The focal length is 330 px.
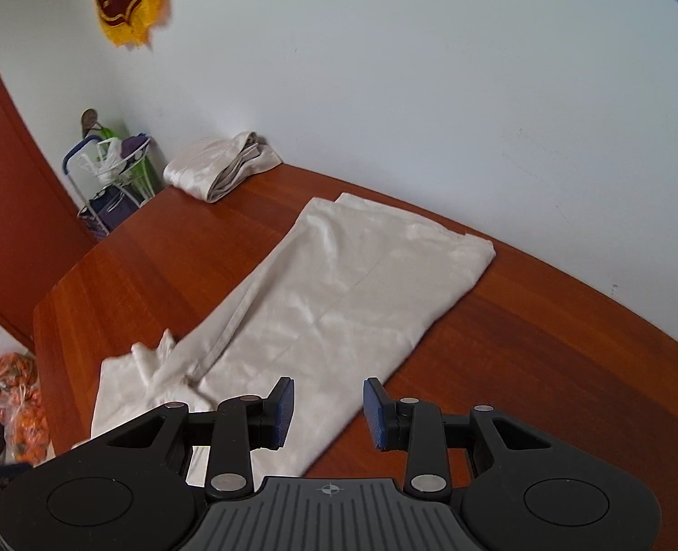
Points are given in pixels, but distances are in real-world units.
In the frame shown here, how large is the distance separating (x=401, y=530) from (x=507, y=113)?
41.9 centimetres

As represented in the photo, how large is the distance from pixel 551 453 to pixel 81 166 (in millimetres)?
1828

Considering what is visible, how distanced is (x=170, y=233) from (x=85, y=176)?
3.807ft

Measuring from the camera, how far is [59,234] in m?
1.494

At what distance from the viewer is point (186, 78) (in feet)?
2.577

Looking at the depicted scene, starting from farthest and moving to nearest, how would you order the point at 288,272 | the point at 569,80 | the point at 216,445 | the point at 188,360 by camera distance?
the point at 288,272 → the point at 188,360 → the point at 569,80 → the point at 216,445

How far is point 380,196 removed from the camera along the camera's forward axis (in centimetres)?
57.4

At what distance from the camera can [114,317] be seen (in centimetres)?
51.7

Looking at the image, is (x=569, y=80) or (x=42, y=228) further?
(x=42, y=228)

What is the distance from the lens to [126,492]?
0.044m

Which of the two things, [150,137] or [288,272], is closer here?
[288,272]

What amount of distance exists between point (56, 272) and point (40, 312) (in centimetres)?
132.1

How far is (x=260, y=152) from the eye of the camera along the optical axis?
71.9cm

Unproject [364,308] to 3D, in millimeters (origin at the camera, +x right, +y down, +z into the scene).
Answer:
(31, 41, 419)

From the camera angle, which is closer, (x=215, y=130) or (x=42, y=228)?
(x=215, y=130)

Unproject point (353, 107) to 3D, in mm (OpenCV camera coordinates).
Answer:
(24, -275, 510)

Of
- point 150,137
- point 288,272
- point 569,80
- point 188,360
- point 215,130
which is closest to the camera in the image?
point 569,80

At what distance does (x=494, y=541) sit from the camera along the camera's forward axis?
0.038 metres

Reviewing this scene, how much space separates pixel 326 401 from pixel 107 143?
4.979ft

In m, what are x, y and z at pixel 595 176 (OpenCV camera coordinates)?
(0.289, -0.120, 0.295)

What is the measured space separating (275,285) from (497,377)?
31.5cm

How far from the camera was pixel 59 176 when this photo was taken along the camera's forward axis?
4.586 feet

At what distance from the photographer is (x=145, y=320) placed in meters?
0.494
